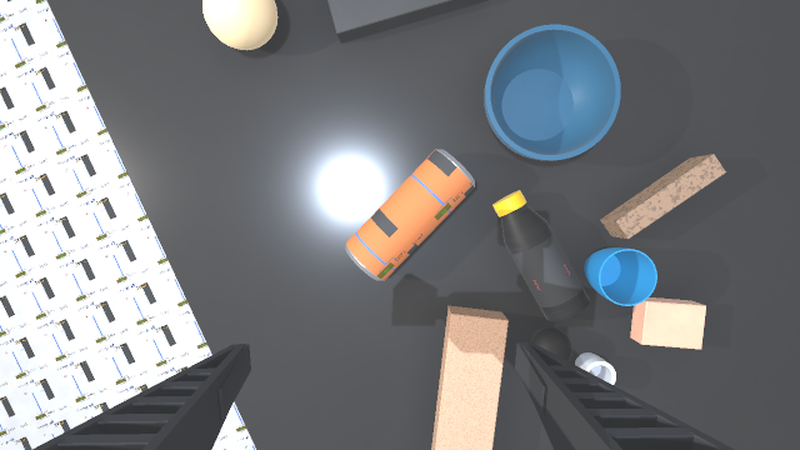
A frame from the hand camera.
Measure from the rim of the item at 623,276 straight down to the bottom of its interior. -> About 50 millimeters.
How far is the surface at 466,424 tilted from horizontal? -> About 0 degrees.
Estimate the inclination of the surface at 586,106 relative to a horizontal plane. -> About 55 degrees.
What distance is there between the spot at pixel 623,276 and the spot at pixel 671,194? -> About 91 millimeters.
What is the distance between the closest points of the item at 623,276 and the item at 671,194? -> About 9 millimeters.
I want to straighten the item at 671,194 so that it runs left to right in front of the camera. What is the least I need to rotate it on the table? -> About 35 degrees.
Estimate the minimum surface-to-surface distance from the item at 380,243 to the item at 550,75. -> About 41 millimeters.
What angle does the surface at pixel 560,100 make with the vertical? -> About 90 degrees.
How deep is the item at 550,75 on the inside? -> About 46 millimeters.
